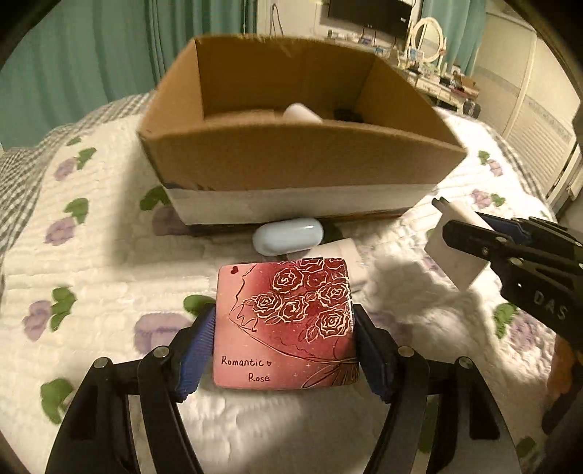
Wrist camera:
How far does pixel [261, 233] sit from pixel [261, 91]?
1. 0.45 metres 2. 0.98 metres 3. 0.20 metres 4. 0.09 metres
3
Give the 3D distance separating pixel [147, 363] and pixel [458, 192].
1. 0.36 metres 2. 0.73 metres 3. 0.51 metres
1
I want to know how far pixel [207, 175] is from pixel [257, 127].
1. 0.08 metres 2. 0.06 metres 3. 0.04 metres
3
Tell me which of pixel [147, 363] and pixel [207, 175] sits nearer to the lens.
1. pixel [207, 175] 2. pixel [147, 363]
2
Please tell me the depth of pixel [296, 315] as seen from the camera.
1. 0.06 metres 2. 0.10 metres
2
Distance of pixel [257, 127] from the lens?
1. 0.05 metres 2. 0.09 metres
2
